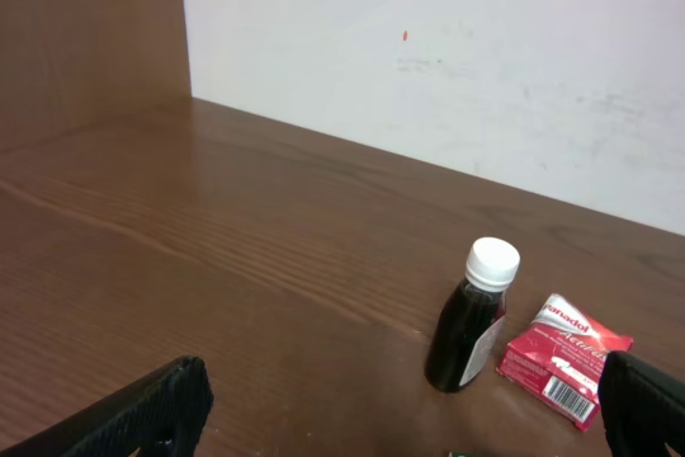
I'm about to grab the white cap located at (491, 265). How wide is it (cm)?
2.8 centimetres
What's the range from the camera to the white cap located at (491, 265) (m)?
0.239 metres
